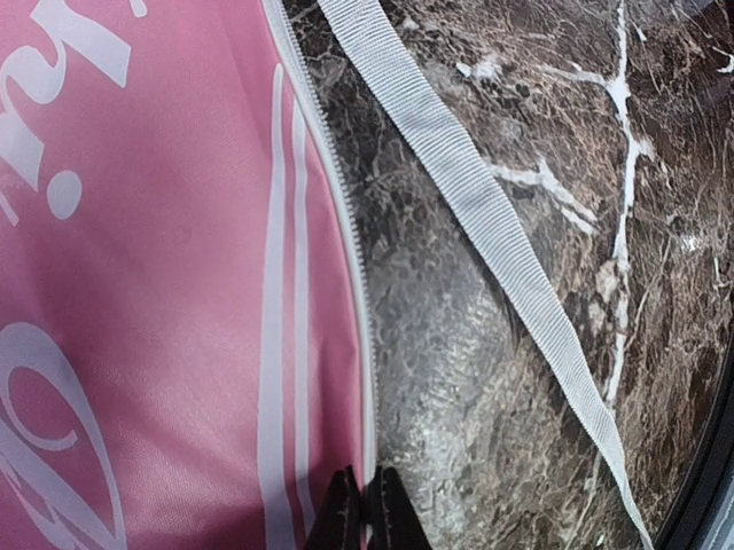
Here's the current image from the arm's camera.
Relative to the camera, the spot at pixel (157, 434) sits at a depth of 8.7 cm.
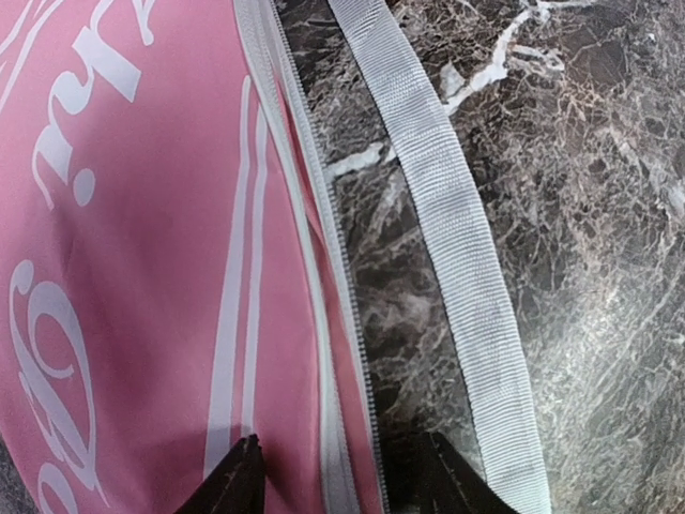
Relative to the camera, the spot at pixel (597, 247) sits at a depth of 9.6 cm.
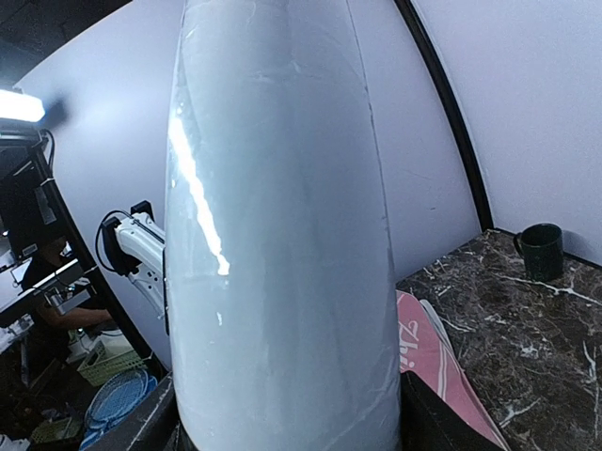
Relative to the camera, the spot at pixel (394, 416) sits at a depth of 6.8 cm.
